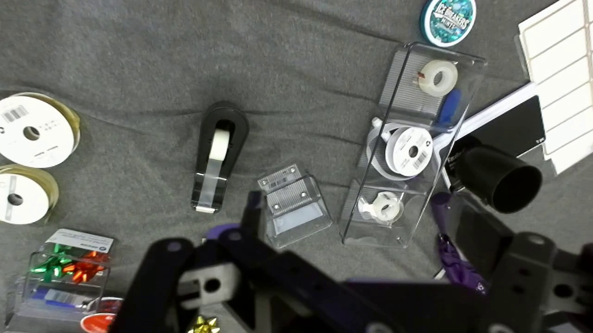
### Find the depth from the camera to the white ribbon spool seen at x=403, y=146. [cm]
Somewhere near 56.0 centimetres.

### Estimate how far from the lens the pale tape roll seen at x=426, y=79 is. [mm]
Maybe 535 millimetres.

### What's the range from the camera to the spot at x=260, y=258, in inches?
3.9 inches or so.

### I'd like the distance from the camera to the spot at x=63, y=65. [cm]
44.7 centimetres from the camera.

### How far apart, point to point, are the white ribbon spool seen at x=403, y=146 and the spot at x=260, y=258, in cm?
Around 50.1 centimetres, point to point.

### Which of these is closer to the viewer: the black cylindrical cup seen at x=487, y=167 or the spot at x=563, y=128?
The black cylindrical cup seen at x=487, y=167 is closer.

